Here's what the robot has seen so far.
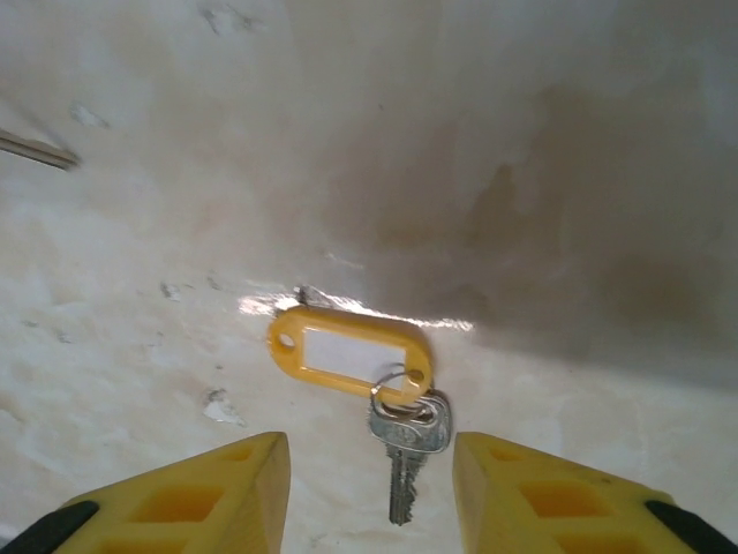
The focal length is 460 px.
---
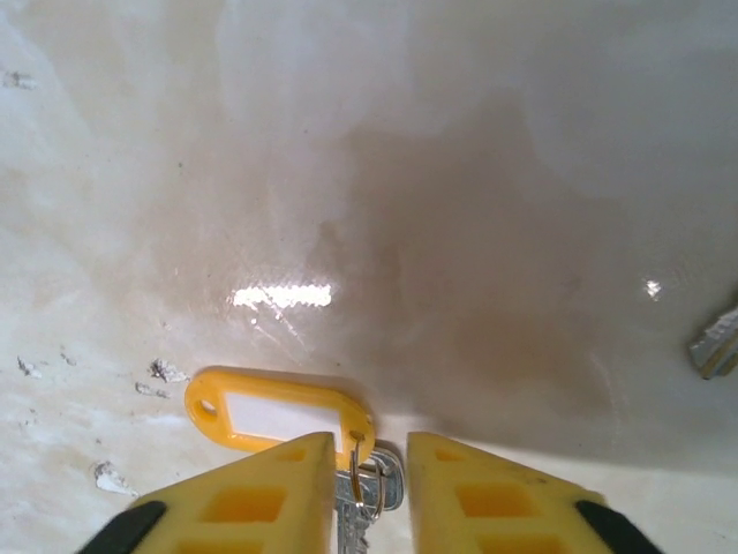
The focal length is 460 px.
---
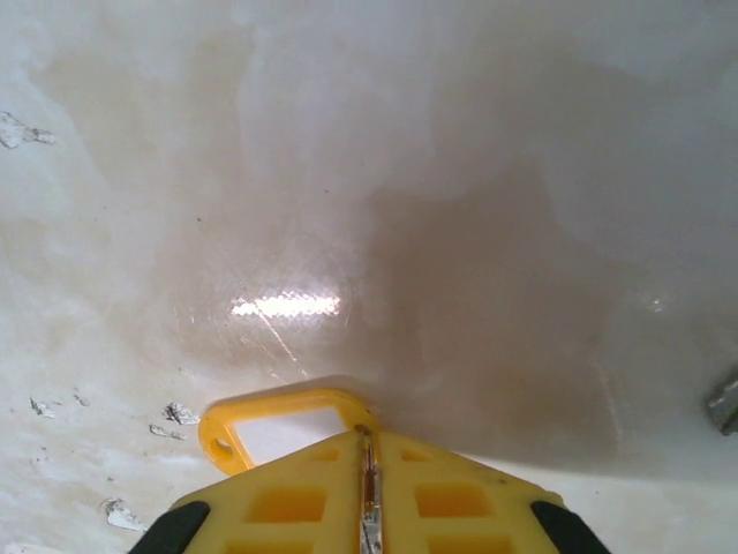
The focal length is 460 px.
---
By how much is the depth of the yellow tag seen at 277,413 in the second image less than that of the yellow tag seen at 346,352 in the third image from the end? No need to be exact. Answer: 21 mm
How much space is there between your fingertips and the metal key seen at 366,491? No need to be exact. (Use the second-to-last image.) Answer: 25 mm
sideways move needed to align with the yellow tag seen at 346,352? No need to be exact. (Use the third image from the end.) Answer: left by 7 mm
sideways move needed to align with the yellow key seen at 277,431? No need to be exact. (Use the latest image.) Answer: left by 22 mm
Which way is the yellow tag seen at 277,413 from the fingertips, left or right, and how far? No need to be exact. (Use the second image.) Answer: left by 22 mm
